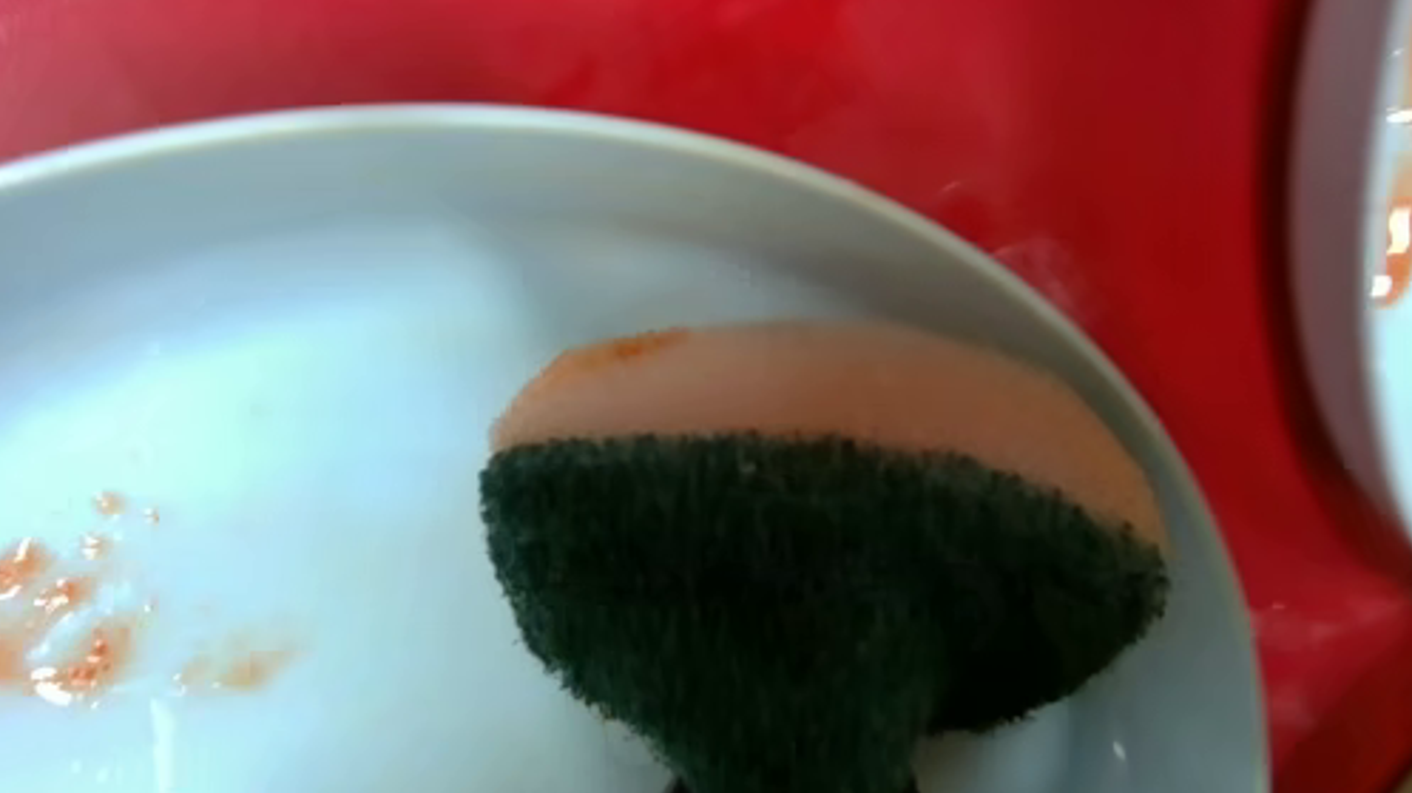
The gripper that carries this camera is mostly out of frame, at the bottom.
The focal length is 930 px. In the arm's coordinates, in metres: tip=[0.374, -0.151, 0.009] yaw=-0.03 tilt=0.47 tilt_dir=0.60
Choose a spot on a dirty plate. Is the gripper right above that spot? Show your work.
Dirty plate: at (242, 746)
Where the gripper would land: (745, 708)
Error right in the image ≈ -0.051 m
Error up in the image ≈ 0.004 m
Image right, in the arm's axes = (cos(yaw), sin(yaw)) = (cos(-0.03), sin(-0.03)) = (1.000, -0.030)
Image up, in the arm's axes = (-sin(yaw), cos(yaw)) = (0.030, 1.000)
Move = error right × image right + error up × image up = -0.051 × (1.000, -0.030) + 0.004 × (0.030, 1.000) = (-0.051, 0.006) m
New position = tip + move = (0.374, -0.151) + (-0.051, 0.006) = (0.323, -0.145) m
Length of the move = √((-0.051)² + 0.006²) = 0.051 m
Lined up (within 0.02 m)? 0.051 ≥ 0.02, so no
